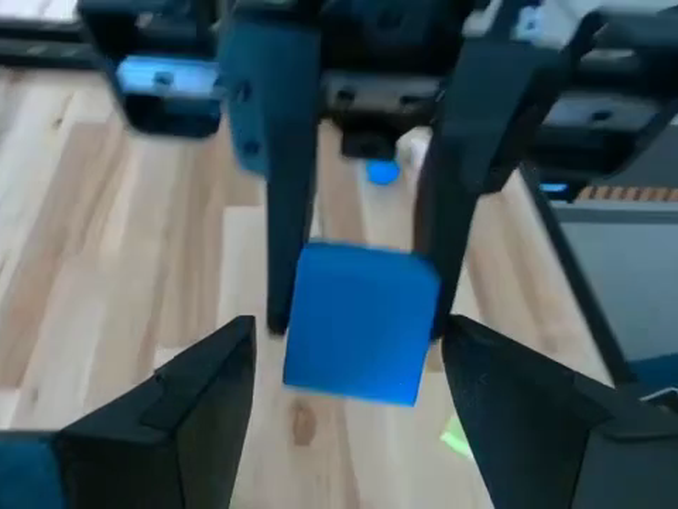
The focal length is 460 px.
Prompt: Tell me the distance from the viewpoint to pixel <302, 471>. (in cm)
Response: The depth of pixel <302, 471> is 29.8 centimetres.

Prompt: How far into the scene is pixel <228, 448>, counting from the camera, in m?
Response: The depth of pixel <228, 448> is 0.081 metres.

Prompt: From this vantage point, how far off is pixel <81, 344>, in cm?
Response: Seen from the camera, pixel <81, 344> lies at a depth of 32.2 centimetres.

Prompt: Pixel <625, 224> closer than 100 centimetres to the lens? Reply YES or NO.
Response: NO

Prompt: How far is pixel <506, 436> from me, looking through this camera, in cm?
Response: Measured from the camera, pixel <506, 436> is 8.1 centimetres away.

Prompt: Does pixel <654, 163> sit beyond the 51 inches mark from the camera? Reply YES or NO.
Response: YES

